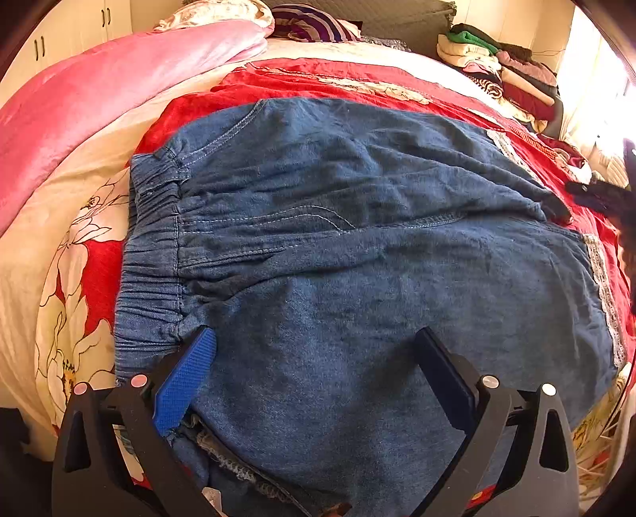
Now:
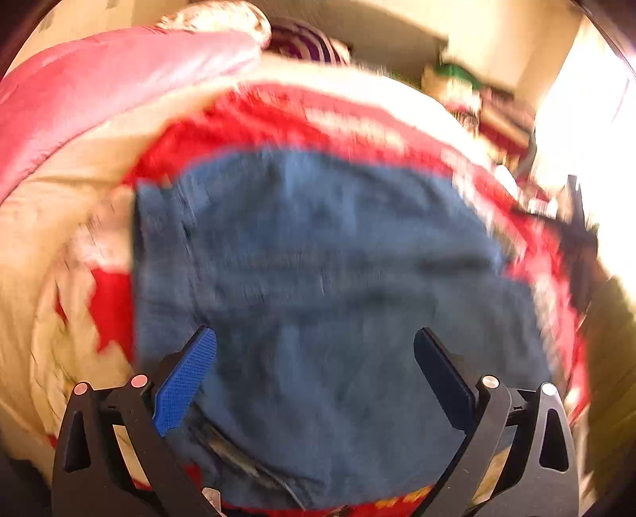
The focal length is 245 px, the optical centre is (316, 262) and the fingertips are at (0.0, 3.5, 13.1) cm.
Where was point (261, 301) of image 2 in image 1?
[263, 260]
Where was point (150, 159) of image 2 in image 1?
[152, 136]
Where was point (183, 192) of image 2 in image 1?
[177, 153]
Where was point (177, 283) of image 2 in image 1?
[167, 246]
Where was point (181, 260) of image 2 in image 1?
[171, 221]
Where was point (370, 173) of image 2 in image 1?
[389, 118]
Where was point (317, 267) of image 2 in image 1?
[331, 218]
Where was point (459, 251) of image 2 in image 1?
[501, 194]
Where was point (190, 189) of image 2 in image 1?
[185, 150]
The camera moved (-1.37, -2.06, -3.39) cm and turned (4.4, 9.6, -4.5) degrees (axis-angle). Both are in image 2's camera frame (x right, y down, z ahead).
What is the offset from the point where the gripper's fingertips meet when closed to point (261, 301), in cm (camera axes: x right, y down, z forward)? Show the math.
Same point in image 1: (263, 260)
Lens distortion: small
Without the rotation = (263, 260) rotated by (-4.4, -9.6, 4.5) degrees = (217, 273)
Shift in x = 217 - 261 = -44 px
Pixels from centre = 217 - 316 = -99 px
Depth = (focal length × move right - pixels from centre × move ahead) / shift = (245 × (-1.37) - (-99) × (-3.39)) / (-44) = (-335.65 - 335.61) / (-44) = -671.26 / (-44) = 15.3 cm
Right of the camera = (x - centre x) × depth / focal length = (261 - 316) × 15.3 / 245 = -3.4 cm
Down from the camera = (y - centre y) × depth / focal length = (301 - 262) × 15.3 / 245 = 2.4 cm
From the fingertips = (right, down, depth) - fingertips = (-3.4, 2.4, 15.3) - (0.0, 3.5, 13.1) = (-3.4, -1.1, 2.2) cm
Between the fingers? no
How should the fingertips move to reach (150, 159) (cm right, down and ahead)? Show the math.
Same point in image 1: (152, 136)
Lens distortion: too large to triangulate
Depth ≈ 20.9 cm
Right of the camera ≈ -18.5 cm
Down from the camera ≈ -11.5 cm
From the fingertips = (right, down, depth) - fingertips = (-18.5, -11.5, 20.9) - (0.0, 3.5, 13.1) = (-18.5, -15.0, 7.8) cm
Between the fingers? no
